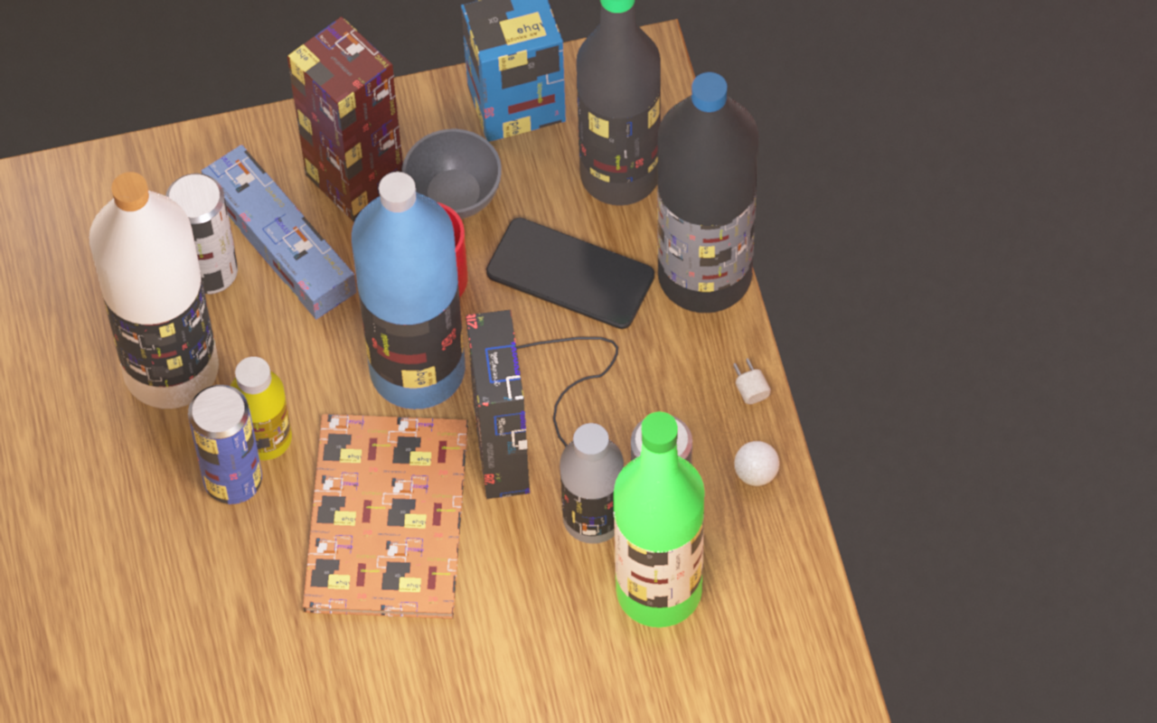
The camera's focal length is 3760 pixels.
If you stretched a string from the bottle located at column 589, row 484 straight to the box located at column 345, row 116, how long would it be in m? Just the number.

0.41

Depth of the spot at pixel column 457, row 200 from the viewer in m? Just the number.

3.52

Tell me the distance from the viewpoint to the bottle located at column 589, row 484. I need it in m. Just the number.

3.25

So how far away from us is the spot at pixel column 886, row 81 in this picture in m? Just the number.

4.63

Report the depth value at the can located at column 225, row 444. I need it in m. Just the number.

3.27

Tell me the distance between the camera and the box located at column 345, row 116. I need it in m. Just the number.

3.36

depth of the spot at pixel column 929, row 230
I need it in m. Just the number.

4.52

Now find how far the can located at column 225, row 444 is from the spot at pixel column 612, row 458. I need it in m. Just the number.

0.34

